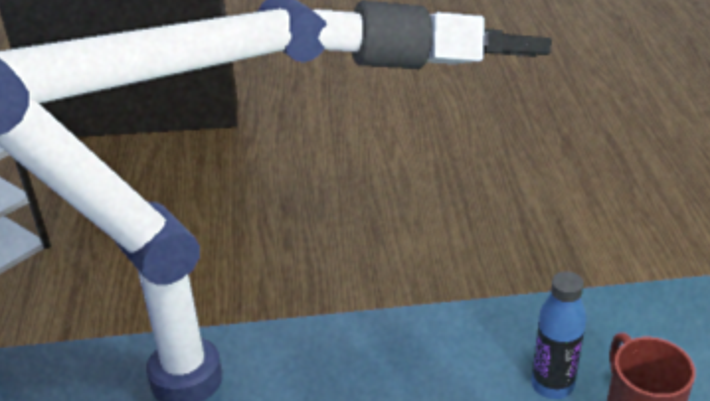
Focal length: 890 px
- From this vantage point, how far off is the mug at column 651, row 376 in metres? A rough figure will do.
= 0.85
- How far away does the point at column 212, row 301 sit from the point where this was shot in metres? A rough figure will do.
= 2.05
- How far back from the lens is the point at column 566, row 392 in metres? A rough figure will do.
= 0.89
